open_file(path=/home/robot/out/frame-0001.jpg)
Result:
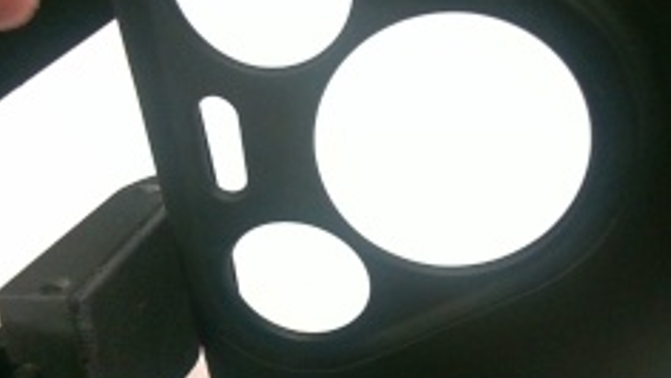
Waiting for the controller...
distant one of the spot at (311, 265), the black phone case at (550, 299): the spot at (311, 265)
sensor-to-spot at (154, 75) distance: 2.9 inches
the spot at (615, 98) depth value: 2.5 inches
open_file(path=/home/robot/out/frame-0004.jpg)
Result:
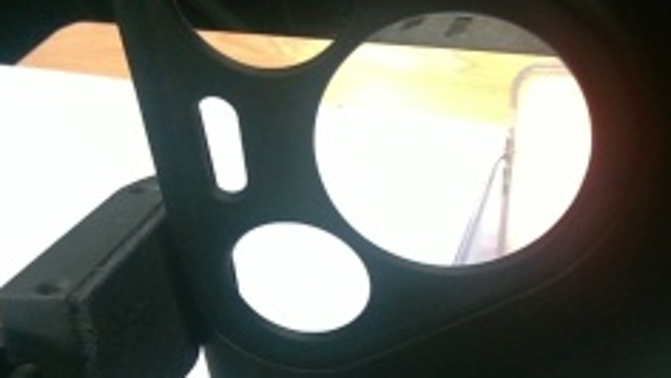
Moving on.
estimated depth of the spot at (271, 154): 3.0 inches
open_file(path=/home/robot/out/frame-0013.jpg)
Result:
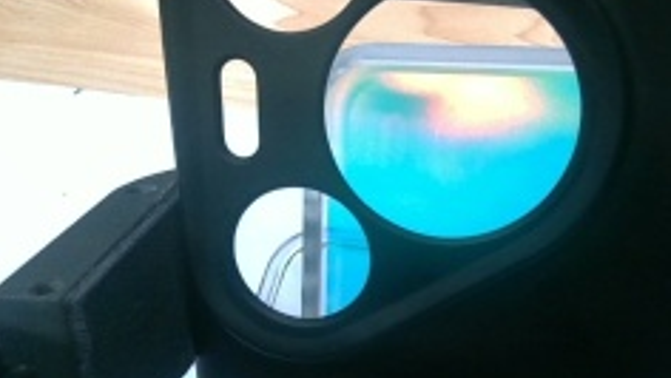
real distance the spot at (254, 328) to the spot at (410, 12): 9.8 inches
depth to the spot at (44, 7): 14.4 inches
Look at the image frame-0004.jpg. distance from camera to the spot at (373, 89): 18.9 inches
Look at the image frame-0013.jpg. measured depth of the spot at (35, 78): 13.0 inches
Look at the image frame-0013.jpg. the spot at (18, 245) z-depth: 9.3 inches
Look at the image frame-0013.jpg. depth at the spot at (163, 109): 10.5 inches
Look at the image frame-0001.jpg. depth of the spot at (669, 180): 2.6 inches
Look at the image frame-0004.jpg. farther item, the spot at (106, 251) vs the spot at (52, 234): the spot at (52, 234)
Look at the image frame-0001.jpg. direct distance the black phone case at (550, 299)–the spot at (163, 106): 2.0 inches
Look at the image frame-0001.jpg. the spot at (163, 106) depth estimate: 3.0 inches
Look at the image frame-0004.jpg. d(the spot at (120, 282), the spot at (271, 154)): 0.9 inches
